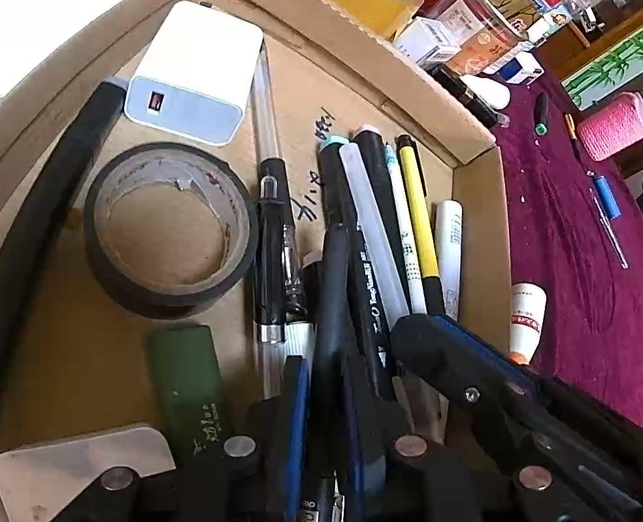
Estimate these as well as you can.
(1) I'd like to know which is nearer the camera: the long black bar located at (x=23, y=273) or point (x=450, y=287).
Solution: long black bar located at (x=23, y=273)
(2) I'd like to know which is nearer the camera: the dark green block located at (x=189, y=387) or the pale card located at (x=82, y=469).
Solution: pale card
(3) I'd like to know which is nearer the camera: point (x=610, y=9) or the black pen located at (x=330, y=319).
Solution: black pen located at (x=330, y=319)
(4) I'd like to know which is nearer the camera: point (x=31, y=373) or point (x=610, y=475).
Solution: point (x=610, y=475)
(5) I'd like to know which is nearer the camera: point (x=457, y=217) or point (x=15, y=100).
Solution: point (x=15, y=100)
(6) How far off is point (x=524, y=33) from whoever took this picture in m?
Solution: 0.286
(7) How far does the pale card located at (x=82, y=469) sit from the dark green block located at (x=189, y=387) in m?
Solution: 0.042
